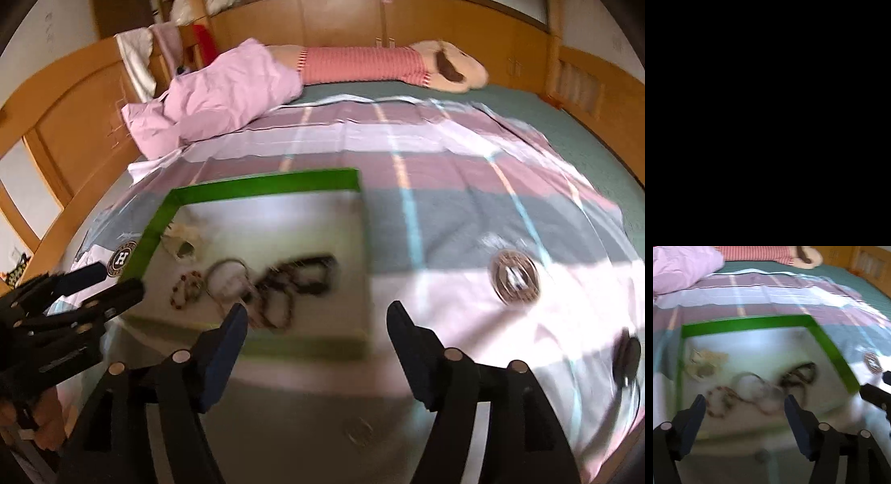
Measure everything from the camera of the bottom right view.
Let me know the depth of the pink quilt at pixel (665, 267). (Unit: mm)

380 millimetres

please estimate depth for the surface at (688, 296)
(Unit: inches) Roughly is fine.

17 inches

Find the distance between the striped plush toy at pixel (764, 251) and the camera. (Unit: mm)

805 millimetres

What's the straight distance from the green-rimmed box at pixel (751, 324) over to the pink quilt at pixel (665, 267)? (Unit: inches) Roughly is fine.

18 inches

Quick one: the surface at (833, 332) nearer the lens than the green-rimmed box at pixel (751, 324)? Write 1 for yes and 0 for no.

0

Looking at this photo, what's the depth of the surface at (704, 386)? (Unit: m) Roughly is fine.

0.24 metres

